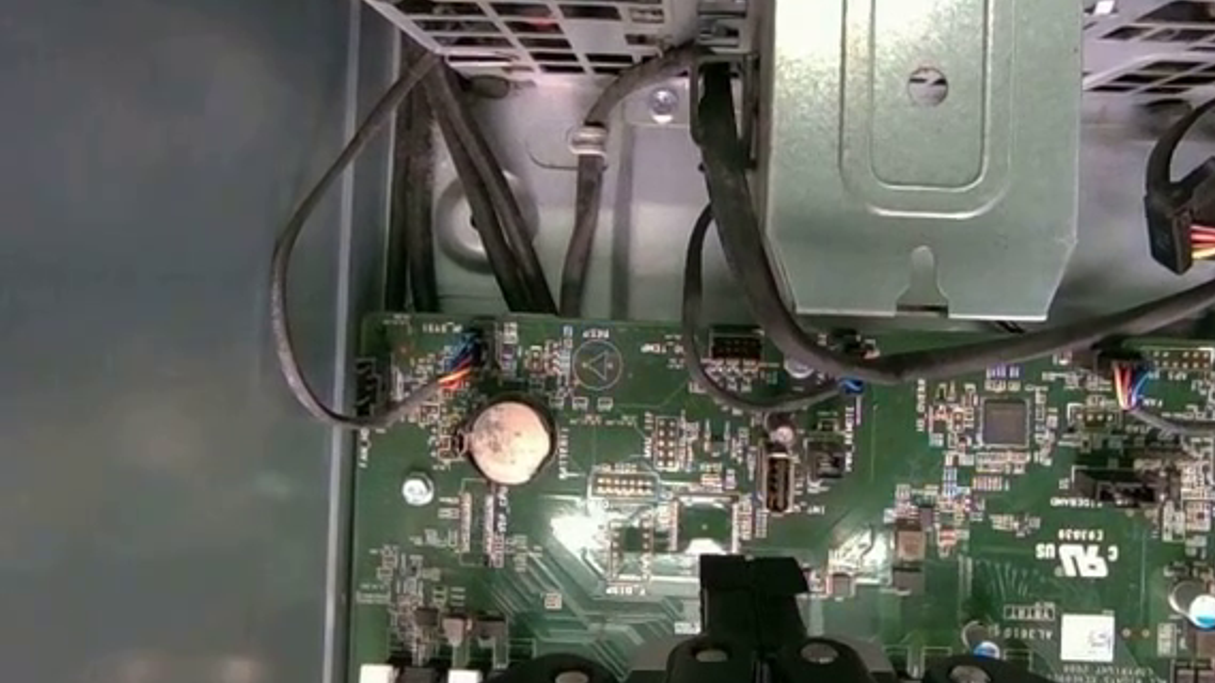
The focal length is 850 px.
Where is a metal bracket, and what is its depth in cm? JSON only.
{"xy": [923, 77], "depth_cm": 13.1}
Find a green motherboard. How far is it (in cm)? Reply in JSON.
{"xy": [989, 515], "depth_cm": 21.0}
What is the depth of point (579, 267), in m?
0.227
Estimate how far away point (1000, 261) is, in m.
0.130
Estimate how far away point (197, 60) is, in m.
0.145
